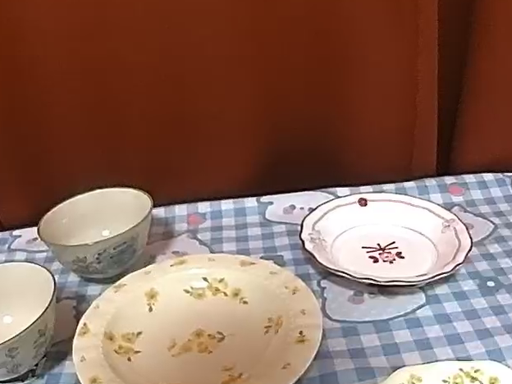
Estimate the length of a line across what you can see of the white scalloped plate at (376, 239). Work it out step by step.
Real size ≈ 17.4 cm
Edge pixels: (301, 239), (471, 239)
Size in the image = 471 - 301 = 170 px
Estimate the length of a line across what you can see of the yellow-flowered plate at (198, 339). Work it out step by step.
Real size ≈ 20.1 cm
Edge pixels: (74, 364), (320, 315)
Size in the image = sqrt((320 - 74)^2 + (364 - 315)^2) = 251 px
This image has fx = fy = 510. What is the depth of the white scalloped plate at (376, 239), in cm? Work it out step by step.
Depth = focal length * real size / size in the image = 510 * 17.4 / 170 = 52.2 cm
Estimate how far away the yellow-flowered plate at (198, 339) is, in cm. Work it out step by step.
Depth = focal length * real size / size in the image = 510 * 20.1 / 251 = 40.8 cm
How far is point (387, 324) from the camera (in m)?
0.440
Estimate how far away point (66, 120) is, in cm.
56.0
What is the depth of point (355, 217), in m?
0.560
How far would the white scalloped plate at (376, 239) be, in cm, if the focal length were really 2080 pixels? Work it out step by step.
Depth = focal length * real size / size in the image = 2080 * 17.4 / 170 = 212.9 cm
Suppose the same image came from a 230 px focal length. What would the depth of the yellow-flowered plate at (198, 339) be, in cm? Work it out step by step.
Depth = focal length * real size / size in the image = 230 * 20.1 / 251 = 18.4 cm
